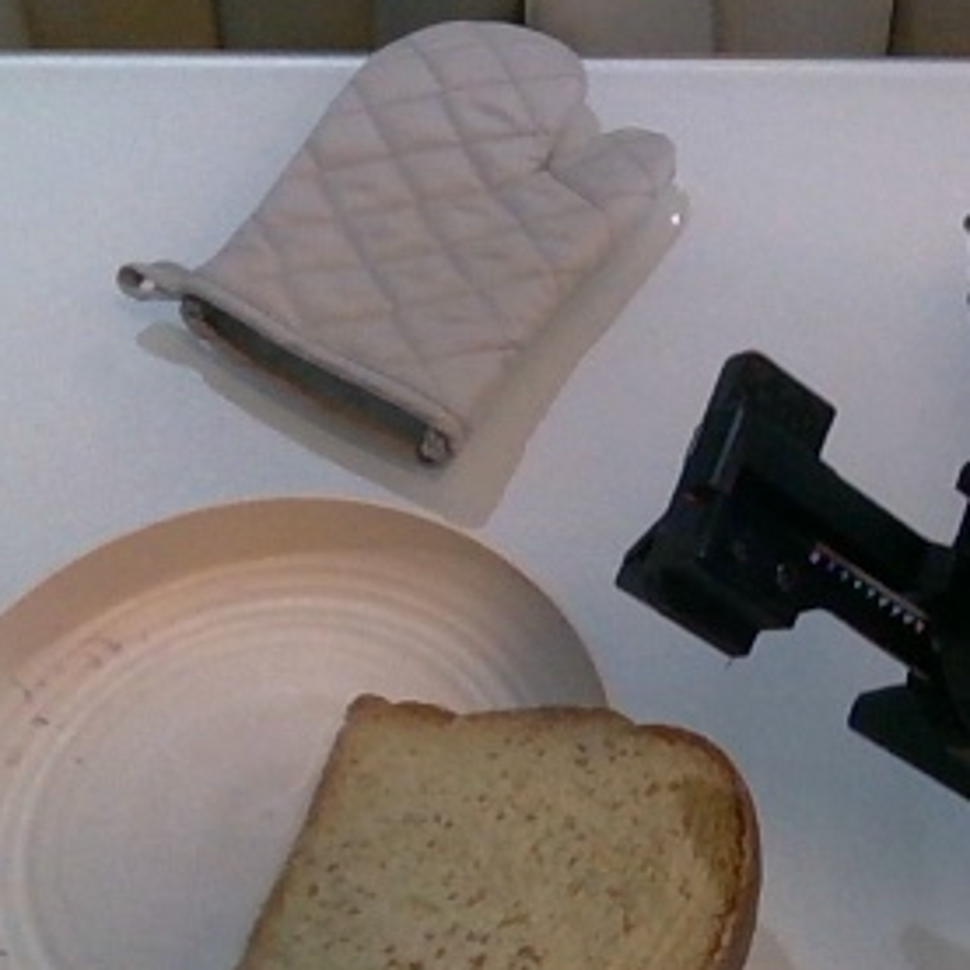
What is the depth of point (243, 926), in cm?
40.7
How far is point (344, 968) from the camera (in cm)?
37.8
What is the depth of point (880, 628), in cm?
29.4
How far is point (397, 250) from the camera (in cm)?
58.3
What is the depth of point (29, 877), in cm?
42.8
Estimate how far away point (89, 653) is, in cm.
47.5
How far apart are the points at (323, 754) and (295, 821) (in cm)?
2.3
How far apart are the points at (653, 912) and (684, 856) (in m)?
0.018
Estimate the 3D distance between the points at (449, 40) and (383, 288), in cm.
19.3
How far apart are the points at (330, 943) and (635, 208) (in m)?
0.369
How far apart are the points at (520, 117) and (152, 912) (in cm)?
40.9
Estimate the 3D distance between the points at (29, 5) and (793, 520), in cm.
87.6
